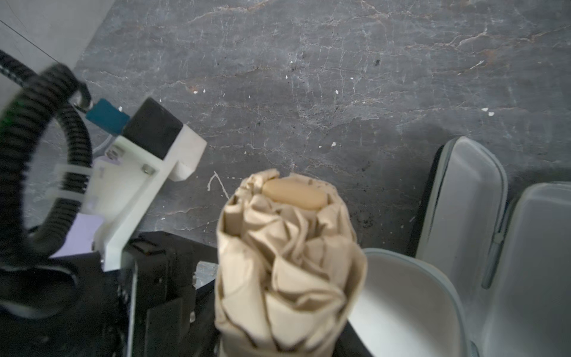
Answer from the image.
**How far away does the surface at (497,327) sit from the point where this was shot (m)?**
0.179

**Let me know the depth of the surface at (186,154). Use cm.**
13.5

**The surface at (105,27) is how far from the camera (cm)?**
36.2

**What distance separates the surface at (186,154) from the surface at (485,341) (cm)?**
29.2

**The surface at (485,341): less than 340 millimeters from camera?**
Yes.

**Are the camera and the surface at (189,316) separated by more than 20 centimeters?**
No.

